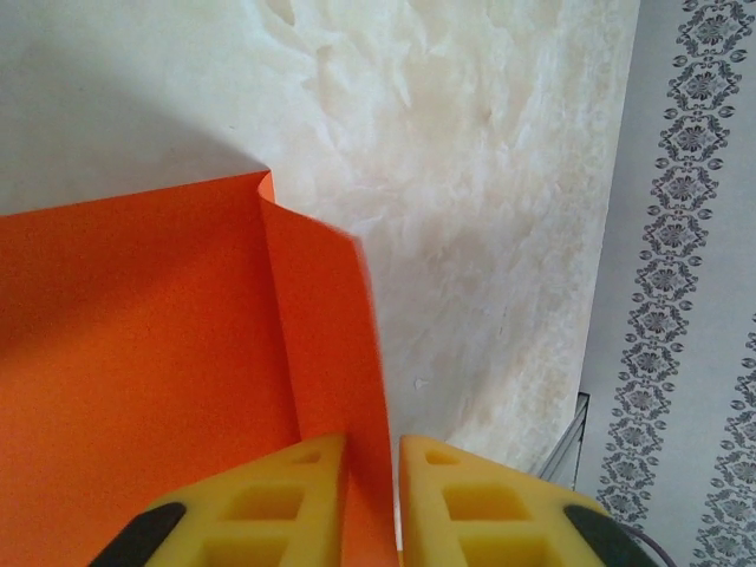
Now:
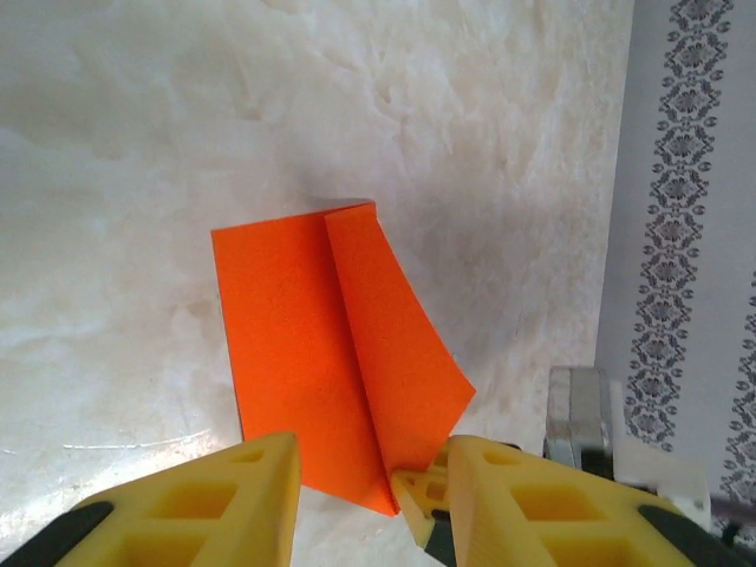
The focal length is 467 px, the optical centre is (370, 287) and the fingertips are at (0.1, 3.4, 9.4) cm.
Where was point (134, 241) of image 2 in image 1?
out of view
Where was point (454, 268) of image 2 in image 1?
[415, 270]
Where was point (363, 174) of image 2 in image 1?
[247, 146]
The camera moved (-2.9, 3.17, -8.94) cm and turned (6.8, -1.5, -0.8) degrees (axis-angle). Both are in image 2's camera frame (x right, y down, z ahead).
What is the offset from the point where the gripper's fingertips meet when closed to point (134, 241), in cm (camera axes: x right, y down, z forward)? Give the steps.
Match in image 1: out of view, so can't triangulate
Estimated depth ≈ 14.9 cm
Right of the camera = (x - centre x) · depth / focal length = (134 - 370) · 14.9 / 467 = -7.5 cm
Down from the camera = (y - centre y) · depth / focal length = (241 - 287) · 14.9 / 467 = -1.5 cm
From the fingertips = (right, down, depth) - fingertips = (-7.5, -1.5, 14.9) - (0.1, 3.4, 9.4) = (-7.6, -4.9, 5.5) cm
Would the fingertips close on that exact spot? no
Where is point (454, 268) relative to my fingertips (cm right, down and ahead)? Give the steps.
Match in image 1: (415, 270)
Lens distortion: small
Corrected for the turn = (415, 270) rotated by (-6.8, 1.5, 0.8) degrees = (427, 326)
Shift in y = 326 - 268 = 58 px
Pixels from centre = 326 - 287 = 39 px
Depth = (focal length · move down - pixels from centre · move ahead) / shift = (467 · 3.17 - 39 · (-8.94)) / 58 = (1480.39 - (-348.66)) / 58 = 1829.05 / 58 = 31.5 cm
Right of the camera = (x - centre x) · depth / focal length = (454 - 370) · 31.5 / 467 = 5.7 cm
Down from the camera = (y - centre y) · depth / focal length = (268 - 287) · 31.5 / 467 = -1.3 cm
From the fingertips = (right, down, depth) - fingertips = (5.7, -1.3, 31.5) - (0.1, 3.4, 9.4) = (5.6, -4.7, 22.1) cm
Would the fingertips close on that exact spot? no
